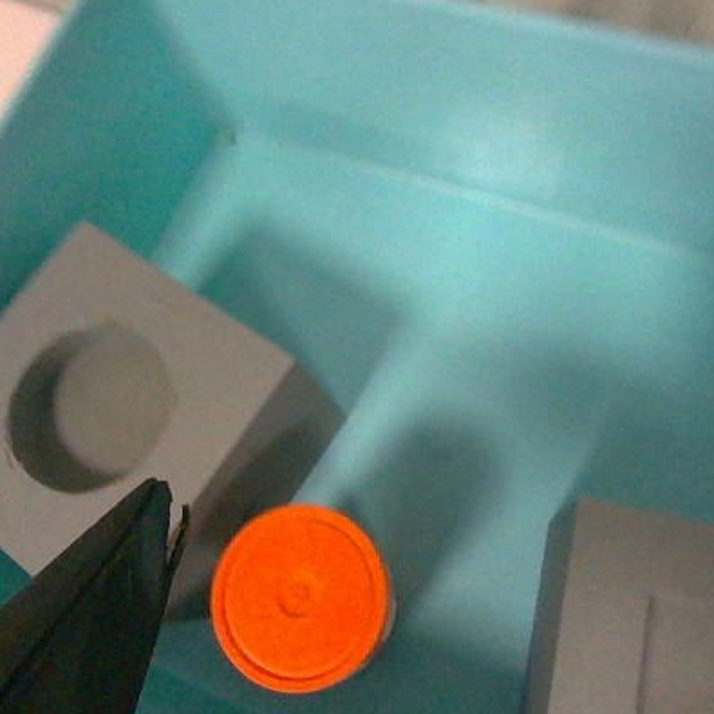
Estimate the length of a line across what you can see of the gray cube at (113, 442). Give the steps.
Actual size ≈ 8.9 cm
Edge pixels: (22, 566), (214, 308)
Apparent size = sqrt((214 - 22)^2 + (566 - 308)^2) = 322 px
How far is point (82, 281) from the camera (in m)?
0.227
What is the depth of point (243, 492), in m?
0.226
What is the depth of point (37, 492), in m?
0.205
